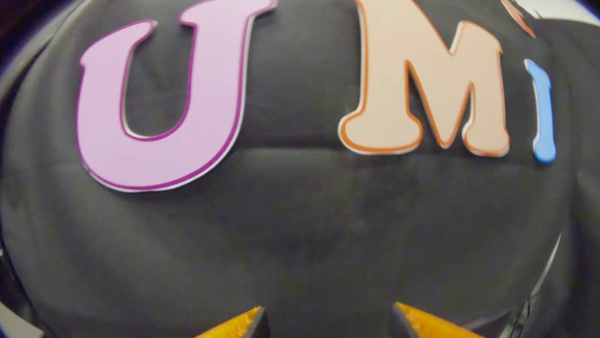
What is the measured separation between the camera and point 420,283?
0.331 meters

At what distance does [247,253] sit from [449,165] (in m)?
0.318

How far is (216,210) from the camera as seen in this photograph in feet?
0.953

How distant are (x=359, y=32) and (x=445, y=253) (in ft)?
1.332

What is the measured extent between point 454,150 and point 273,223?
0.932 feet

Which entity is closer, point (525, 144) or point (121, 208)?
point (121, 208)

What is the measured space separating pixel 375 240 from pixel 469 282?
0.850 feet

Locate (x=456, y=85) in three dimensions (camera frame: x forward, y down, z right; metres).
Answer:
(0.287, -0.152, 0.214)

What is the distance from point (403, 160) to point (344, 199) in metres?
0.099

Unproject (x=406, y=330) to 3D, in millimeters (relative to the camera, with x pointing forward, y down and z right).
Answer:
(89, 90, 52)

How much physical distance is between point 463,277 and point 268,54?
51.8cm

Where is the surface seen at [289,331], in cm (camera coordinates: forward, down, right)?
(31.2, 29.0, -2.6)

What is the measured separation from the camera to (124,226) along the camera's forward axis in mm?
276

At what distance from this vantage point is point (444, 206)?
32.3cm

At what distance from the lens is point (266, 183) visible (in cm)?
29.4

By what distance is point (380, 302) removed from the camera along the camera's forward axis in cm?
32.6

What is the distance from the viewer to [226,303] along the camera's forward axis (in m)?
0.295

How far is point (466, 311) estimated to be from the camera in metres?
0.352

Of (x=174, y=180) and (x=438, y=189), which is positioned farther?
(x=438, y=189)

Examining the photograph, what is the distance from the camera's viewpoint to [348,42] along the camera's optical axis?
10.79 inches
